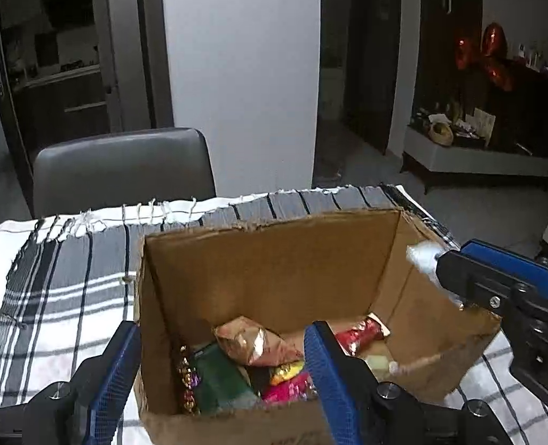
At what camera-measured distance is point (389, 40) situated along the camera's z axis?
2.365 m

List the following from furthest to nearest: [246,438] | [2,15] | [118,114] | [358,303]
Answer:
1. [2,15]
2. [118,114]
3. [358,303]
4. [246,438]

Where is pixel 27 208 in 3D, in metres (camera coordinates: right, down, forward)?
(-1.264, -0.092, 1.351)

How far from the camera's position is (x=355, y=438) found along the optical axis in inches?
2.61

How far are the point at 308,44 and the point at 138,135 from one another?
89.7 cm

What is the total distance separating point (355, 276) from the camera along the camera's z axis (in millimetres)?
319

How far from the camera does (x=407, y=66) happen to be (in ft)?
7.293

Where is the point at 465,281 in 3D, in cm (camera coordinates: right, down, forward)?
(8.6, 2.4, 12.6)

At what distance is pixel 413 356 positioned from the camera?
0.930 feet

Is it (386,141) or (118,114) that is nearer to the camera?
(118,114)

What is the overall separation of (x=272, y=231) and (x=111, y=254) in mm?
303

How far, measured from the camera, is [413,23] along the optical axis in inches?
78.49

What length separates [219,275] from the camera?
26.8cm

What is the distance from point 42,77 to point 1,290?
11.009 feet

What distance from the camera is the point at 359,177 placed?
2371mm

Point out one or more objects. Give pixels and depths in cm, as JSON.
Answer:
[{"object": "open cardboard box", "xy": [280, 265], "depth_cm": 28.2}]

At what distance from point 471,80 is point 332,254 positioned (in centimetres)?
265.8

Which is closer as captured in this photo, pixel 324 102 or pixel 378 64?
pixel 378 64
